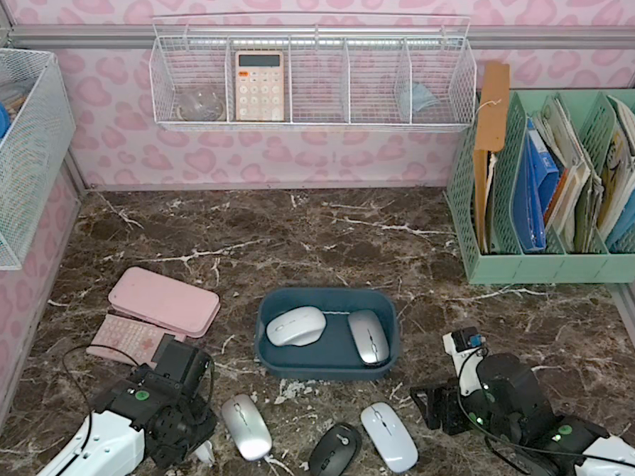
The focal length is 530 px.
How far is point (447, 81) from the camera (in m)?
1.02
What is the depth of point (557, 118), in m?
0.98
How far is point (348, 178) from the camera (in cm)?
126.6
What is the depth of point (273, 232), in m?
1.15
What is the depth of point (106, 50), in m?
1.01
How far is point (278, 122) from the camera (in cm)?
96.3
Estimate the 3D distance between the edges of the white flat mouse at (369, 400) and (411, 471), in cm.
12.2
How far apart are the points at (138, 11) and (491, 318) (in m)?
0.86
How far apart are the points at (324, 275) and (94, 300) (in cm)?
45.7
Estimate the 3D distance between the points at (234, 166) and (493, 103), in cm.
59.7
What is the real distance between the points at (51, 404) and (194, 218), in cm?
46.0
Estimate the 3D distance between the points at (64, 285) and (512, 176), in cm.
90.9
